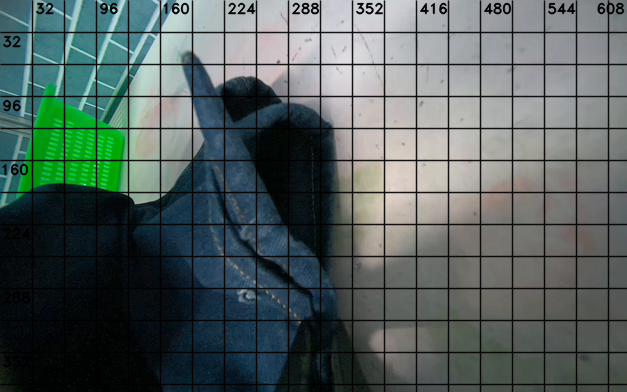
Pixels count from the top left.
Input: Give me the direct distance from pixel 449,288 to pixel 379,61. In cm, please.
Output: 9.7 cm
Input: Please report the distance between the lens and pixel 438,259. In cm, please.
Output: 7.9 cm
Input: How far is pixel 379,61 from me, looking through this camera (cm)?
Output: 10.6 cm
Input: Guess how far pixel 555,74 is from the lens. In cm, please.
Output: 6.8 cm
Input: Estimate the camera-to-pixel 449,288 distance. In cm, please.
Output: 7.6 cm
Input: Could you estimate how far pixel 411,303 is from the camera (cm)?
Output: 8.3 cm
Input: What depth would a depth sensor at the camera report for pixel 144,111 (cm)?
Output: 35.1 cm
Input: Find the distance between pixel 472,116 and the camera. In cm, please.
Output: 7.9 cm
